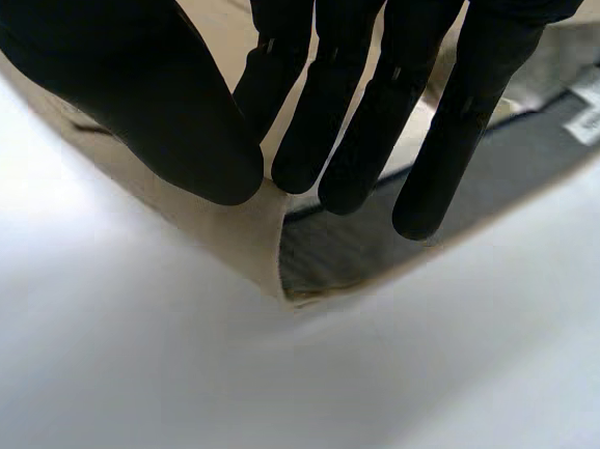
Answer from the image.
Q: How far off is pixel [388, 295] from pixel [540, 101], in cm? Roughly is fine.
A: 17 centimetres
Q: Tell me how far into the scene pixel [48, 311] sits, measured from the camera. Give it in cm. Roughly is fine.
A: 16 centimetres
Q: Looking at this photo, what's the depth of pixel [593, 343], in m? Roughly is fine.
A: 0.21 metres
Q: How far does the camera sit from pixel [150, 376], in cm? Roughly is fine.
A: 16 centimetres
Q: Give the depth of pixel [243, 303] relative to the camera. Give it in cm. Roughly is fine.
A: 18 centimetres
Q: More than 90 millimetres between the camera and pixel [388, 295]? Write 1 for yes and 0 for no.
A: 1
